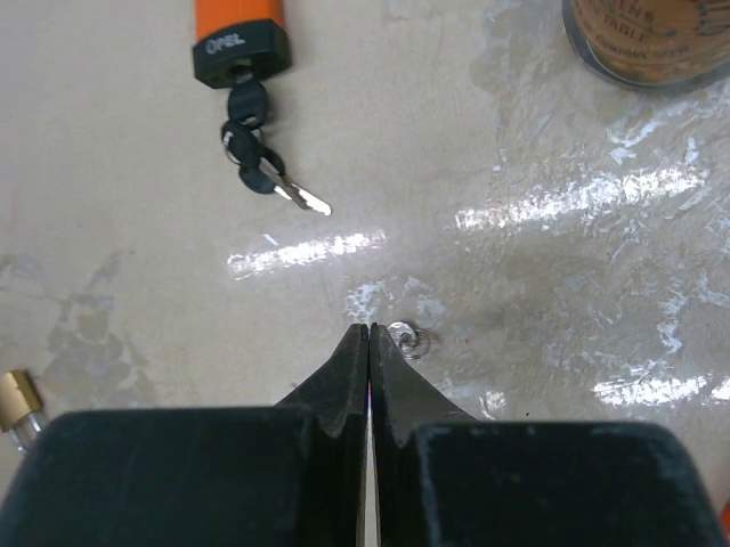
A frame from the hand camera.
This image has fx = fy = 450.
1. From fingertips to the orange-bodied padlock at pixel (242, 45), what's the distance in centimetres?
15
